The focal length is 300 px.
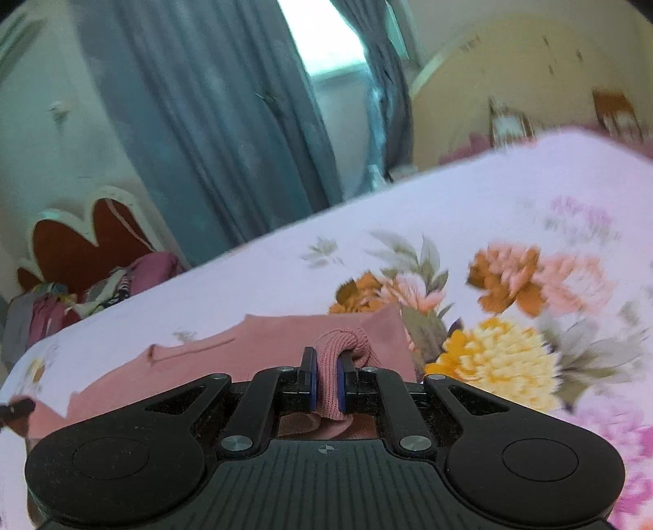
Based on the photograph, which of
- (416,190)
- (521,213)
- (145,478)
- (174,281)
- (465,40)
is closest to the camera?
(145,478)

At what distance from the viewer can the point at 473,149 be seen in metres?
1.140

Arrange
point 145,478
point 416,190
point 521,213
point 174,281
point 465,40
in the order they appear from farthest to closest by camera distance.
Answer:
point 465,40 > point 174,281 > point 416,190 > point 521,213 > point 145,478

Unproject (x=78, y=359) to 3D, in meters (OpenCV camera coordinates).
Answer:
(-0.496, 0.158, 0.444)

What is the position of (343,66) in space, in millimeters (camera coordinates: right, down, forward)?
(68, -886, 1031)

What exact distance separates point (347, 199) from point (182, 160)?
0.723 metres

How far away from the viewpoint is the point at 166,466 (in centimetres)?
4.5

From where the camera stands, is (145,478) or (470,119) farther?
(470,119)

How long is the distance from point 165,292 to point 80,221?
129.0 cm

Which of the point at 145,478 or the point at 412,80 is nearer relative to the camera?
the point at 145,478

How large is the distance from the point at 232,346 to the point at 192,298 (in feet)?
0.551

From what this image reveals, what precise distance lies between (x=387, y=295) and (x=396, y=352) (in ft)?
0.272

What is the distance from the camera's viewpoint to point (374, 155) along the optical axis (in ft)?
3.851

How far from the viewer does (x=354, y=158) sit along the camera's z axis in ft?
4.051

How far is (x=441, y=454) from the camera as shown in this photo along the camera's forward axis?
0.055 meters

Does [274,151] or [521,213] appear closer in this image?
[521,213]

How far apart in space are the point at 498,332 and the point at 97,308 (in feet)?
4.895

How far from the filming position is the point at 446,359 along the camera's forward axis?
245 mm

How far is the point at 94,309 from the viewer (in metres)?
1.096

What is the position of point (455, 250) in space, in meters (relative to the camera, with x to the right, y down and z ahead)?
(0.151, -0.035, 0.336)

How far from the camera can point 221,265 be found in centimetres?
49.5

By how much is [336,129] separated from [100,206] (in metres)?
1.206

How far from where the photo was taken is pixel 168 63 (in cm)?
84.3
